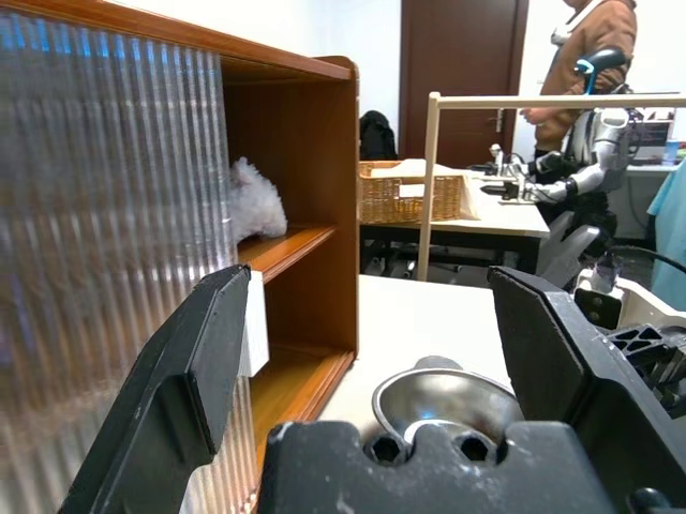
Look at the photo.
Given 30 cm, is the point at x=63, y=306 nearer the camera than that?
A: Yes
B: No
A
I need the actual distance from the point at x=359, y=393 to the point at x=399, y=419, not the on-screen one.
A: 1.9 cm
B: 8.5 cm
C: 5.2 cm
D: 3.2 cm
B
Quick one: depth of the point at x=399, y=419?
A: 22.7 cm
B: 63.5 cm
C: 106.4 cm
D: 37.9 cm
D
